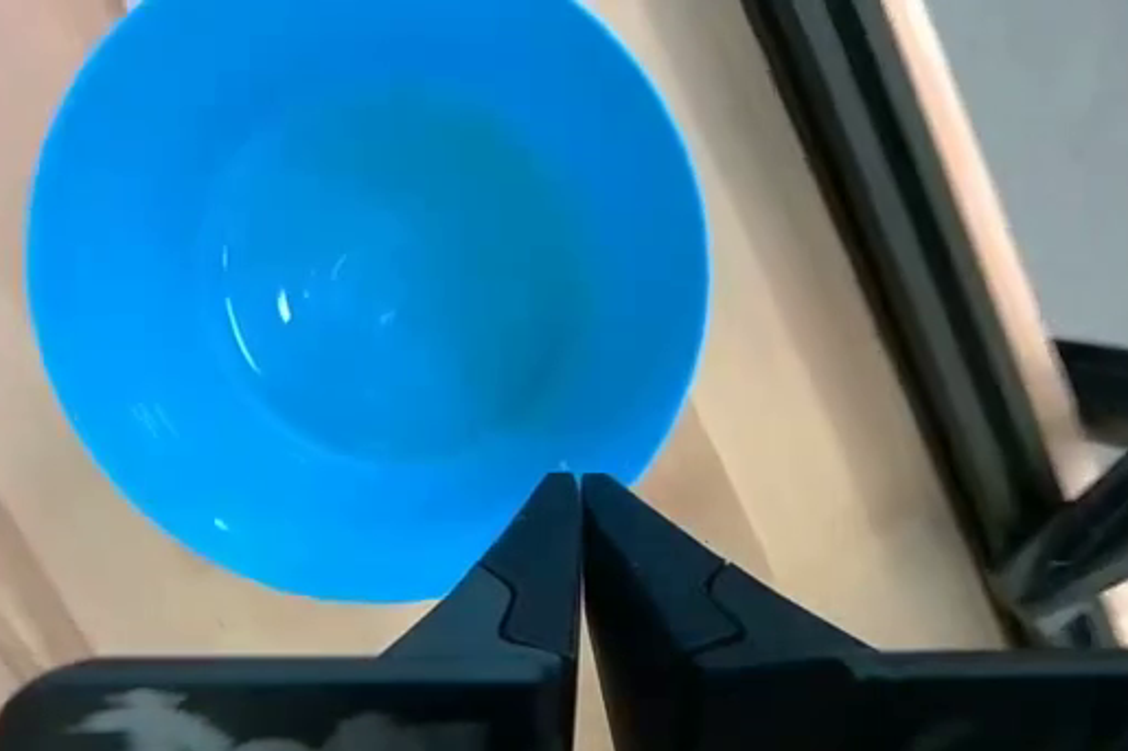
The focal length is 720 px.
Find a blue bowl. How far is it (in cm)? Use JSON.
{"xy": [371, 266], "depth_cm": 16.6}
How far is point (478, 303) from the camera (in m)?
0.168
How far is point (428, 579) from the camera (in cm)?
14.3
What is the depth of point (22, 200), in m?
0.159
